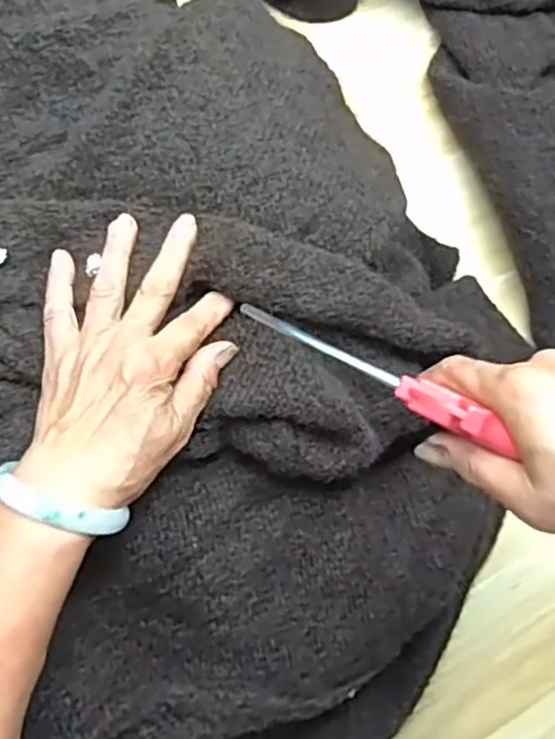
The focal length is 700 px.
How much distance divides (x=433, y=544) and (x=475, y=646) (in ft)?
0.550

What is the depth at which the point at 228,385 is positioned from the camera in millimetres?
405

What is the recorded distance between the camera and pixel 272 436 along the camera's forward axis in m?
0.416

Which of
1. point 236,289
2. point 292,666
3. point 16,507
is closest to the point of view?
point 16,507

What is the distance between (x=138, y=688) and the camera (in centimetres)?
44.2

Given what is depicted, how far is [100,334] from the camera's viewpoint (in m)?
0.386

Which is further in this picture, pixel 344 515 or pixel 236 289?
pixel 344 515

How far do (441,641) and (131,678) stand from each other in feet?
0.737

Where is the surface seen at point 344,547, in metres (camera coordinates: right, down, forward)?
(0.041, 0.107, 0.461)

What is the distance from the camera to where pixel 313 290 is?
15.90 inches

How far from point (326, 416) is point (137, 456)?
111mm

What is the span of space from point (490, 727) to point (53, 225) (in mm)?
514

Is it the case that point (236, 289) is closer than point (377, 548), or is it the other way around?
point (236, 289)

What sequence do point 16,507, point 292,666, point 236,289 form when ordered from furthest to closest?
1. point 292,666
2. point 236,289
3. point 16,507

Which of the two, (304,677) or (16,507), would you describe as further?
(304,677)

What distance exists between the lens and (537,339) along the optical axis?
65.6 centimetres

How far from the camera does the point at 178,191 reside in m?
0.416

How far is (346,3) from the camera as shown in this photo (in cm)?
71.9

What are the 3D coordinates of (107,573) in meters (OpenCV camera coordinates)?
(-0.098, 0.114, 0.421)

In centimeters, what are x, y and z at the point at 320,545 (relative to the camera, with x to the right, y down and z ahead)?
(2.6, 10.6, 45.9)

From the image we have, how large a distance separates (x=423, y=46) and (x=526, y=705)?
633 millimetres

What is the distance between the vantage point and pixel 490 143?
0.638 m
